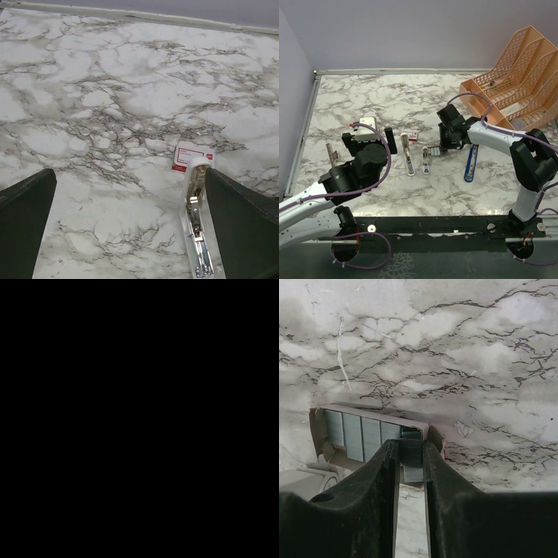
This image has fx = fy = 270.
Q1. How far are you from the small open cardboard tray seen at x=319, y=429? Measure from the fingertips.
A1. 6.5 cm

